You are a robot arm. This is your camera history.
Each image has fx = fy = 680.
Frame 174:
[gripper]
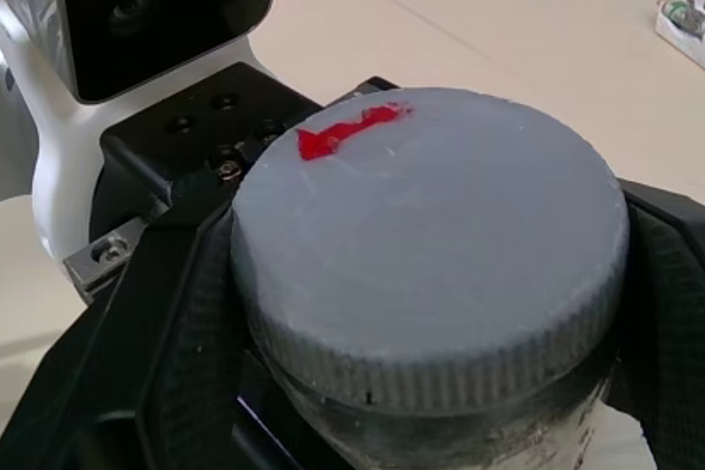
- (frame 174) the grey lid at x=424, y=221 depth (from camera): 7.9 cm.
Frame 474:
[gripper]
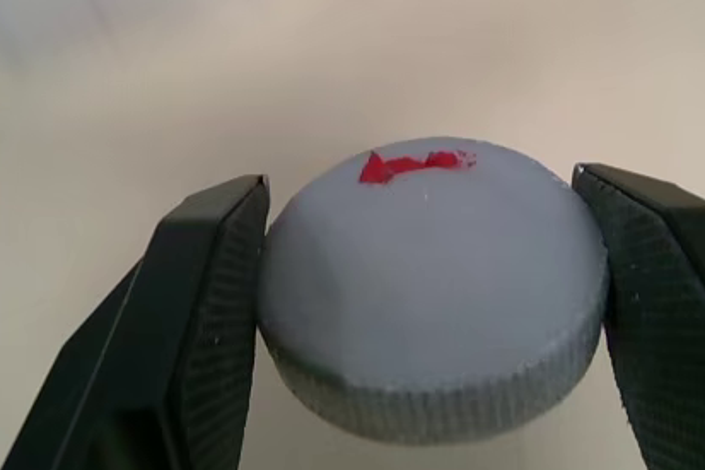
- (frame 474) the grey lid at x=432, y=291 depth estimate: 7.8 cm.
